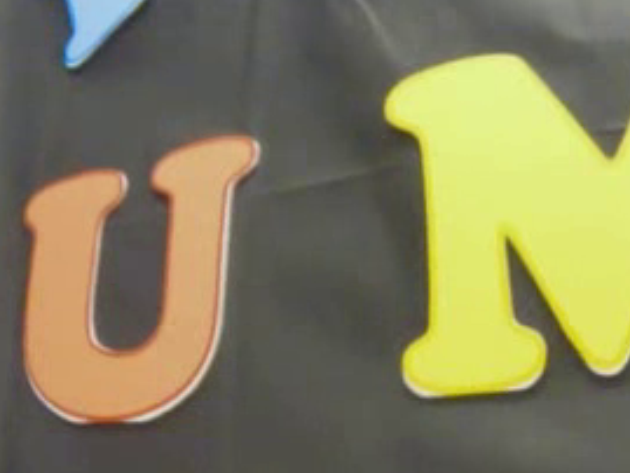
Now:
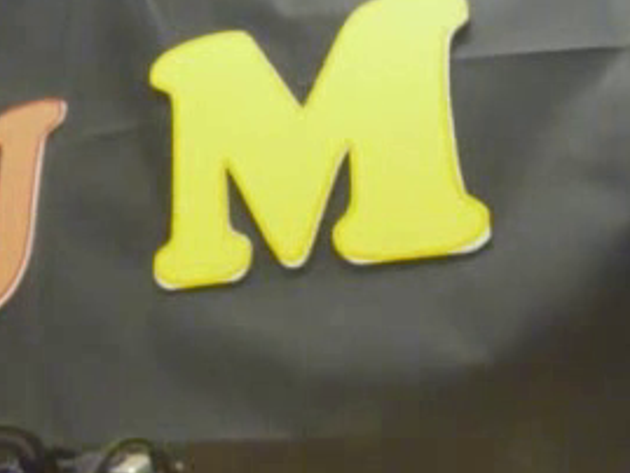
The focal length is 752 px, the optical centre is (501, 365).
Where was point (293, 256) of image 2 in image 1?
[608, 359]
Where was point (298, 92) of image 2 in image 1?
[602, 139]
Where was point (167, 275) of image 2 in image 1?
[422, 376]
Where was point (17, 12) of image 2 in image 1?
[181, 28]
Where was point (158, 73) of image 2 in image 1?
[396, 107]
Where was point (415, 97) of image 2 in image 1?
out of view
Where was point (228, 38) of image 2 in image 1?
[494, 64]
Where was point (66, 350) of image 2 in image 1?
[271, 463]
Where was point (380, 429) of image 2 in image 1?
out of view
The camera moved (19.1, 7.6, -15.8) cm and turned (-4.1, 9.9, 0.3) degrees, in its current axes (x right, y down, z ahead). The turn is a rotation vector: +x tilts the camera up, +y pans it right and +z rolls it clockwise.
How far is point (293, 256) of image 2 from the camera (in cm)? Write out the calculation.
Match in image 1: (608, 359)
Lens distortion: too large to triangulate
Estimated depth ≈ 71.6 cm
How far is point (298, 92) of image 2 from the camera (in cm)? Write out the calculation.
Match in image 1: (602, 139)
Lens distortion: too large to triangulate
Estimated depth ≈ 71.6 cm
